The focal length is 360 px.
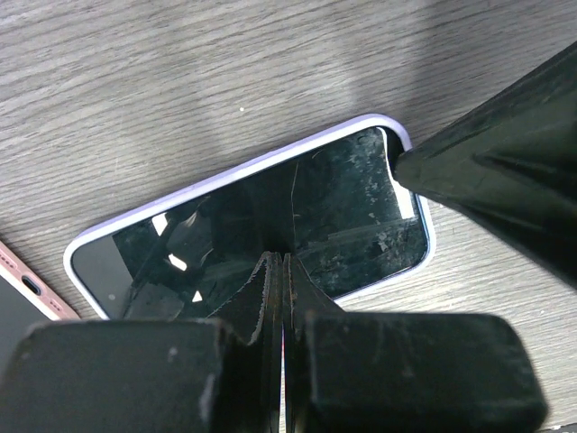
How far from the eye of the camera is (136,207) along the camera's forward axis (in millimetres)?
151

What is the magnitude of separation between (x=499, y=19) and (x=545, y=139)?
0.068 metres

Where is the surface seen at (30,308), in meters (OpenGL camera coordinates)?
(-0.114, -0.039, -0.154)

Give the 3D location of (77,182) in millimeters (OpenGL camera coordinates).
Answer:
(-87, 15, -144)

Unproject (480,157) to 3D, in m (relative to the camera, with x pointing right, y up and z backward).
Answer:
(0.057, 0.018, -0.106)

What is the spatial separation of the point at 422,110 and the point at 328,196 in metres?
0.051

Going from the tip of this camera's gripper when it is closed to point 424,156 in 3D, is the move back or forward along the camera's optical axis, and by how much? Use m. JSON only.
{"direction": "back", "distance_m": 0.028}

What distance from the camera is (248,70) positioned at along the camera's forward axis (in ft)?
0.429

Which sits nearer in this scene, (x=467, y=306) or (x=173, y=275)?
(x=173, y=275)

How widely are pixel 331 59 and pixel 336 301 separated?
108 millimetres

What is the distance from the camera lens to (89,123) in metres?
0.135

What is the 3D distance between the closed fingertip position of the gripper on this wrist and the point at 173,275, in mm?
49

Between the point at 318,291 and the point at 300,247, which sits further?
the point at 300,247

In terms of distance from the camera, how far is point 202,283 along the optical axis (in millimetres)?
159

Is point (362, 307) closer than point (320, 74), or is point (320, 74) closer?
point (320, 74)

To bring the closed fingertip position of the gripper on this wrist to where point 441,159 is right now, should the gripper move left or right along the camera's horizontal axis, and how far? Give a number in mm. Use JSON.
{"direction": "right", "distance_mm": 54}

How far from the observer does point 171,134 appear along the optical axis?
0.455ft

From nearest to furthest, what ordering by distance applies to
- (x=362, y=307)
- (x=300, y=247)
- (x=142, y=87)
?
(x=142, y=87) → (x=300, y=247) → (x=362, y=307)

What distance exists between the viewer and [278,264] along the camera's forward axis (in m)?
0.130

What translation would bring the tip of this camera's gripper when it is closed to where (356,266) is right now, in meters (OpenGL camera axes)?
(0.034, -0.004, -0.012)

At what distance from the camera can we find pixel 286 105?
0.137 meters

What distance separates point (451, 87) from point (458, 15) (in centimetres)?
2.5

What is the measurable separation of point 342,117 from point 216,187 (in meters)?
0.058

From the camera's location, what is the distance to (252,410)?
0.058 metres

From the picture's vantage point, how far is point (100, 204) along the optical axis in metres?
0.149

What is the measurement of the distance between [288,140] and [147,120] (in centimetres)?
5.5

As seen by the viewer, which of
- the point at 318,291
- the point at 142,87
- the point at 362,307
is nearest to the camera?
the point at 318,291
